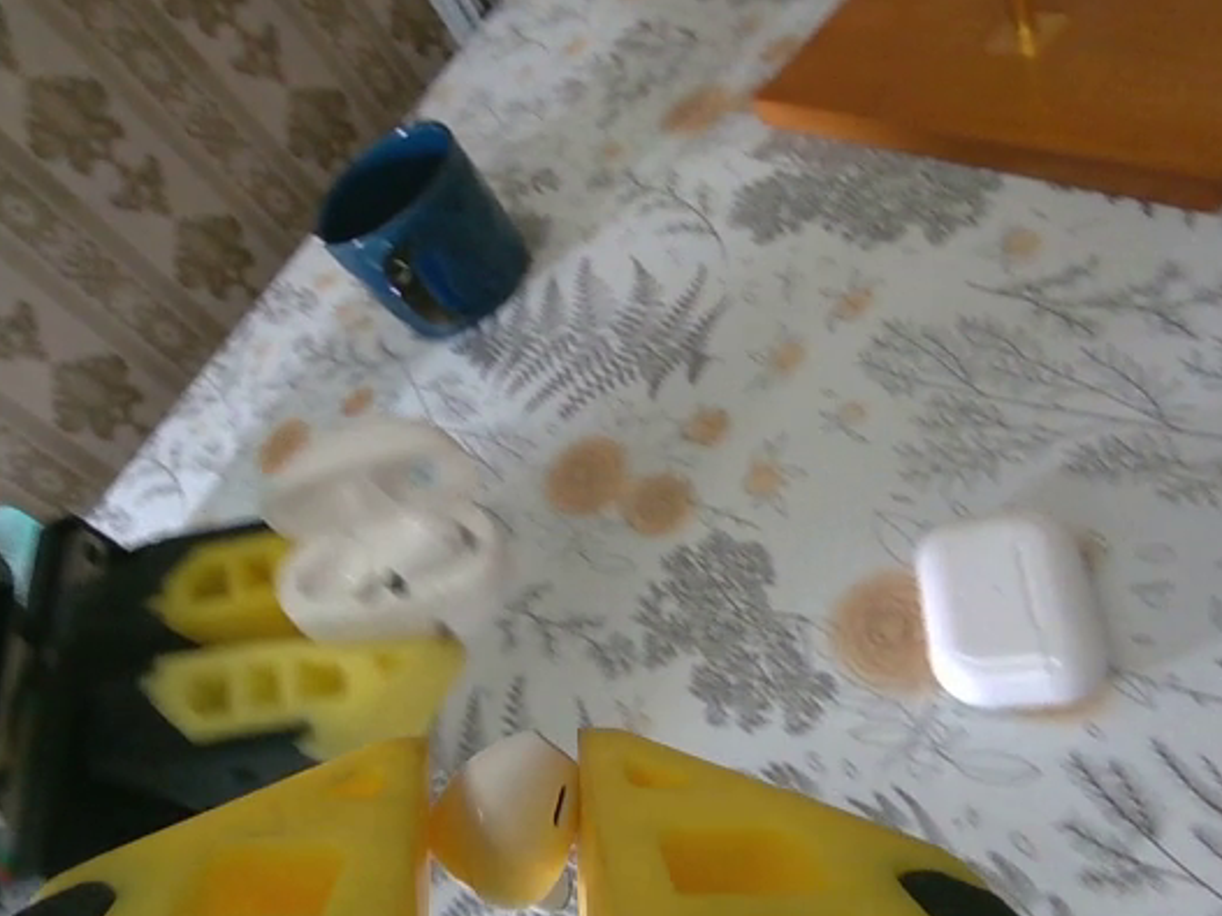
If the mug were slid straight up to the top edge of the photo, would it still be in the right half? no
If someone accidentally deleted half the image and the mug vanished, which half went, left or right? left
